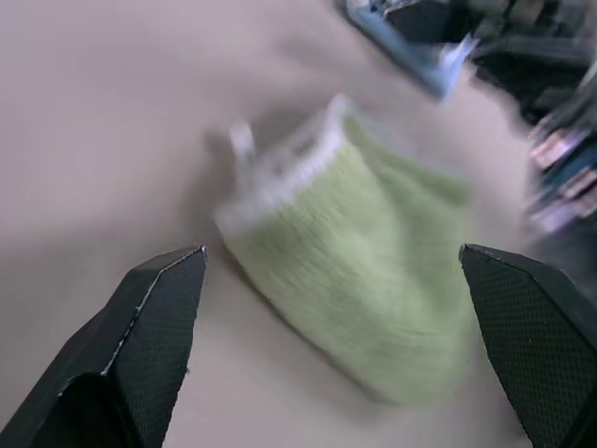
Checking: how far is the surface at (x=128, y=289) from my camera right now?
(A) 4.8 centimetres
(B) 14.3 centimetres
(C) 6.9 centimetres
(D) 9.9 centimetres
(C)
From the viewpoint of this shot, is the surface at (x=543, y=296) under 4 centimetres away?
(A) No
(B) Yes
(A)
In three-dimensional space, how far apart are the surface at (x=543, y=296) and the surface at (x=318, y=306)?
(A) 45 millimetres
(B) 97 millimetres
(B)
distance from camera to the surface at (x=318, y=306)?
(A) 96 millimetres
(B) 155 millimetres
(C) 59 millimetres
(B)
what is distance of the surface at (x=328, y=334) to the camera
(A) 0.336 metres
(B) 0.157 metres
(B)
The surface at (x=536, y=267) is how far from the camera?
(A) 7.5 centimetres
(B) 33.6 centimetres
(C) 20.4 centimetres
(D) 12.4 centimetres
(A)
